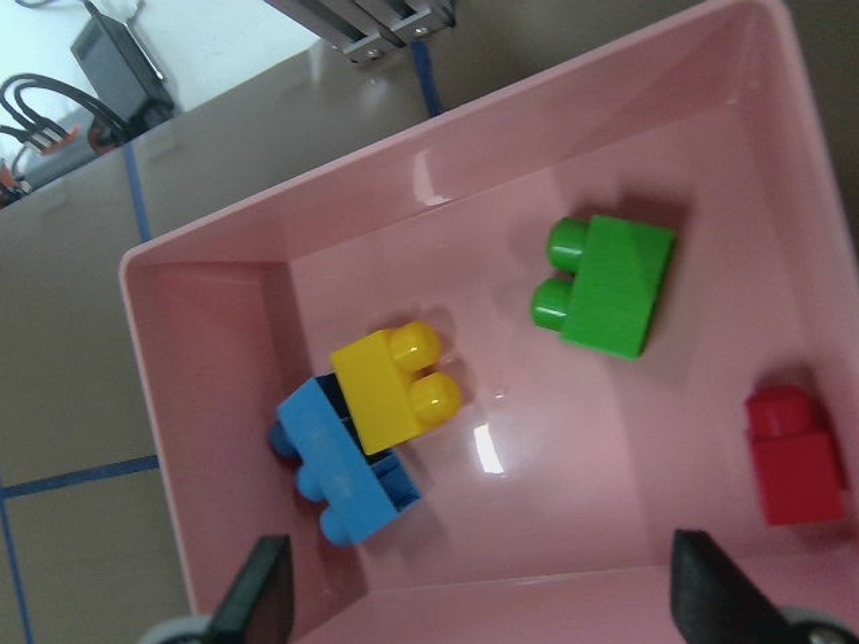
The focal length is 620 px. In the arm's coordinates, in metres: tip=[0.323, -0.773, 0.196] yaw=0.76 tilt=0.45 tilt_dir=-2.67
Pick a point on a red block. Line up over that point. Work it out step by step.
Red block: pixel (795, 456)
Where the gripper would land: (607, 430)
Gap right in the picture ≈ 0.085 m
Gap up in the picture ≈ -0.004 m
Picture right, in the arm's axes = (cos(yaw), sin(yaw)) = (cos(0.76), sin(0.76)) = (0.725, 0.689)
Picture up, in the arm's axes = (-sin(yaw), cos(yaw)) = (-0.689, 0.725)
Move = gap right * picture right + gap up * picture up = 0.085 * (0.725, 0.689) + (-0.004) * (-0.689, 0.725) = (0.064, 0.056) m
New position = tip + move = (0.323, -0.773) + (0.064, 0.056) = (0.387, -0.717) m
Distance to move = sqrt(0.064^2 + 0.056^2) = 0.085 m
Lined up before moving (within 0.02 m)? 0.085 >= 0.02, so no
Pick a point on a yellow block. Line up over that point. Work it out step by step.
Yellow block: pixel (397, 403)
Where the gripper would land: (607, 430)
Gap right in the picture ≈ -0.107 m
Gap up in the picture ≈ 0.016 m
Picture right, in the arm's axes = (cos(yaw), sin(yaw)) = (cos(0.76), sin(0.76)) = (0.725, 0.689)
Picture up, in the arm's axes = (-sin(yaw), cos(yaw)) = (-0.689, 0.725)
Move = gap right * picture right + gap up * picture up = -0.107 * (0.725, 0.689) + 0.016 * (-0.689, 0.725) = (-0.089, -0.062) m
New position = tip + move = (0.323, -0.773) + (-0.089, -0.062) = (0.234, -0.835) m
Distance to move = sqrt((-0.089)^2 + (-0.062)^2) = 0.108 m
Lined up before moving (within 0.02 m)? 0.108 >= 0.02, so no
